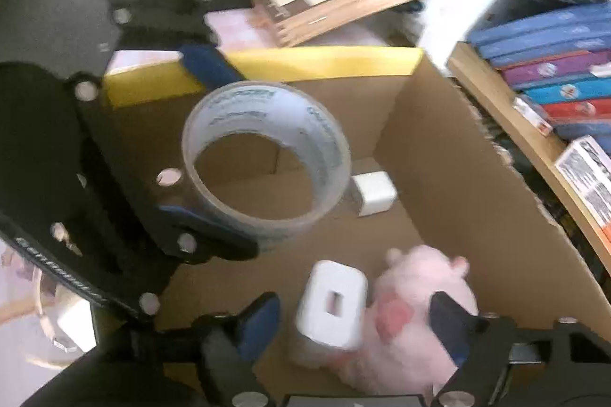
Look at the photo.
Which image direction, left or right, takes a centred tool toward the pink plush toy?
right
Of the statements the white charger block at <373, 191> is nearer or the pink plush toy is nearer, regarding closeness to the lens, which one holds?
the pink plush toy is nearer
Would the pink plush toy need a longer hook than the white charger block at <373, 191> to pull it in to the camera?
no
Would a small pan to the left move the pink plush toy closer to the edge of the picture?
yes
